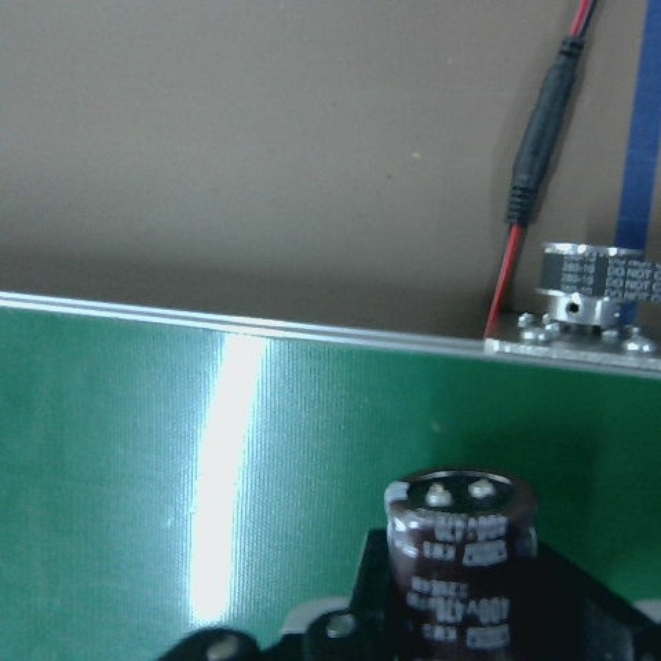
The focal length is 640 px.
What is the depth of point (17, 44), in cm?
23.4
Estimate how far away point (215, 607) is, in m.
0.174
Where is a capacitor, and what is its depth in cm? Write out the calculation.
Pixel: (460, 530)
Edges: (391, 564), (526, 564)
Span in pixels = 526 − 391 = 135 px
True span ≈ 2.6 cm
Distance = focal length × true span ÷ span in pixels = 640 × 2.6 ÷ 135 = 12.3 cm
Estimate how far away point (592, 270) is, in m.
0.168
